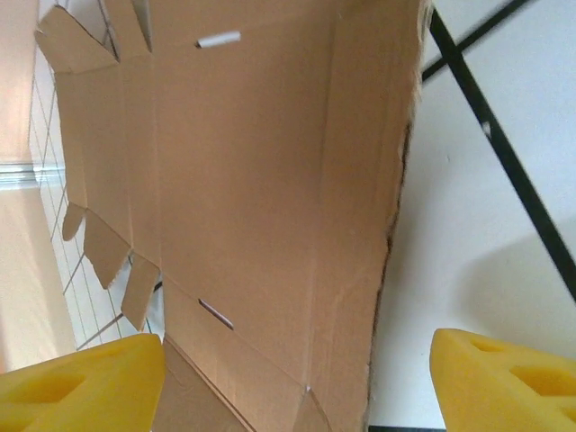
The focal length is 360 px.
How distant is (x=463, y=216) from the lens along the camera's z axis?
0.10m

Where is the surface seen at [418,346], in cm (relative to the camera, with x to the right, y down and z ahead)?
(4.2, 4.0, 11.3)

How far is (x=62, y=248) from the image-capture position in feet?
1.85

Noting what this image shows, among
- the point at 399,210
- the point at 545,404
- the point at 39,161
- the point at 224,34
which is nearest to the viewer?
the point at 545,404

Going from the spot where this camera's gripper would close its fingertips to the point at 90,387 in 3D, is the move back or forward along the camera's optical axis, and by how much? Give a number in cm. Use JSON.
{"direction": "back", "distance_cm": 2.9}

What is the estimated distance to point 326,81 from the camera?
0.408ft

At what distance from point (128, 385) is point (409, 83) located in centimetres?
10.5

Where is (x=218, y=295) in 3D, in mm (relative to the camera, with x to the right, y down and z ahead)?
(-40, 43, 203)

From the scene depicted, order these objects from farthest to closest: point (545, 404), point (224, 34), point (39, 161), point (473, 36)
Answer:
point (39, 161), point (224, 34), point (473, 36), point (545, 404)

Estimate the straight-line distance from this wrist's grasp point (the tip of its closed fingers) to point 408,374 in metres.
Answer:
0.05

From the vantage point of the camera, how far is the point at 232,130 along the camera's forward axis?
0.17m

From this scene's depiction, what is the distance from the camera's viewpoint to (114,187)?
309 mm

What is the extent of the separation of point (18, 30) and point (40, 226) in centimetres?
41.0

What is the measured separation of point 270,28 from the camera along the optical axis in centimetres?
14.2

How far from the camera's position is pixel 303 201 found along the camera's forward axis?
0.14 metres

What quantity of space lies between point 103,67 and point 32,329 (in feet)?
1.96

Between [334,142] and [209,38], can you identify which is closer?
[334,142]

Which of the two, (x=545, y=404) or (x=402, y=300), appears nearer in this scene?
(x=545, y=404)

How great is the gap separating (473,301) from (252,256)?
10.2 centimetres

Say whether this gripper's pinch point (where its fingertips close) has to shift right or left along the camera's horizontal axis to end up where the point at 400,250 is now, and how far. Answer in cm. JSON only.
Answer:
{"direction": "right", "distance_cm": 3.4}

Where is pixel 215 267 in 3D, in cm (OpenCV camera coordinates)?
(-4.1, 2.7, 20.2)

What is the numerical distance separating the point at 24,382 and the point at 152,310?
237mm

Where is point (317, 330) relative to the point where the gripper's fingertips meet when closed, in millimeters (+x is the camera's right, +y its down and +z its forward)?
(10, 11, 53)

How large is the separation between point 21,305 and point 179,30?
0.70 meters

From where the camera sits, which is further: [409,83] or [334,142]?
[334,142]

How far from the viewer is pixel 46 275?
70.6 centimetres

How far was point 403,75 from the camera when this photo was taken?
103mm
